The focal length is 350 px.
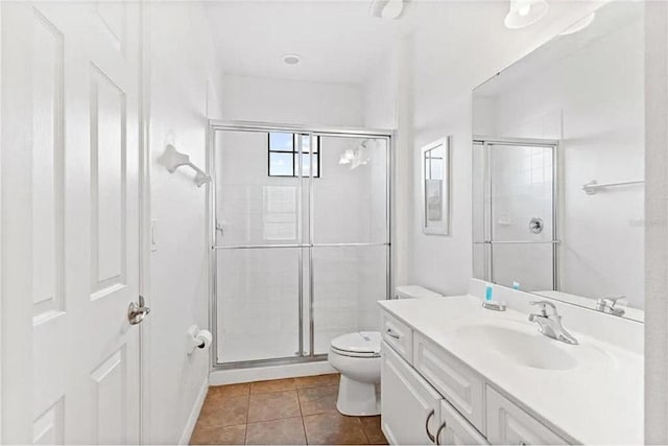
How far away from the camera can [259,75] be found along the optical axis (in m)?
3.40

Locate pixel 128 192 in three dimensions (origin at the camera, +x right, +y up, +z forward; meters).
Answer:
(-0.66, 0.10, 1.13)

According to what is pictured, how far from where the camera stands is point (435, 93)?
2.31 meters

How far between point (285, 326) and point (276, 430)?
95 cm

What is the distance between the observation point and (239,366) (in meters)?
2.73

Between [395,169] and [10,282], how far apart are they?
8.44ft

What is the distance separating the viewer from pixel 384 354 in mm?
1766

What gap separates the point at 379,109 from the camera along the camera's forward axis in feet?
10.4

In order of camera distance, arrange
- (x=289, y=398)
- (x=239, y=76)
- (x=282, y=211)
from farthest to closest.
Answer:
1. (x=239, y=76)
2. (x=282, y=211)
3. (x=289, y=398)

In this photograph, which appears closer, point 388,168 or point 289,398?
point 289,398

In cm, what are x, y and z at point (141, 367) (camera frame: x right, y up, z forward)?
(-68, -51, 125)

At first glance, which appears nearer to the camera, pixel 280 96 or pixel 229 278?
pixel 229 278

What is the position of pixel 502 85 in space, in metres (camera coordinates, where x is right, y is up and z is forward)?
(0.81, 0.66, 1.68)

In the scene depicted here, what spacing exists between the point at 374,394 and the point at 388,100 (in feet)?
7.28

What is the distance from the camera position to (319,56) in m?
3.01

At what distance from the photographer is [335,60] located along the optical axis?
121 inches

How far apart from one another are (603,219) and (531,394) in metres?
0.74

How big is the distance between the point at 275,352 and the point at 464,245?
5.76 ft

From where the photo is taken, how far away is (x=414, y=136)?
2.68m

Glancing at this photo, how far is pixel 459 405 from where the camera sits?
1.09 m

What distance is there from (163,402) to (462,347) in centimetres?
125

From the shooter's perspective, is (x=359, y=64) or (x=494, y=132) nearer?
(x=494, y=132)

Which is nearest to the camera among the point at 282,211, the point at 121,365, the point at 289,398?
the point at 121,365
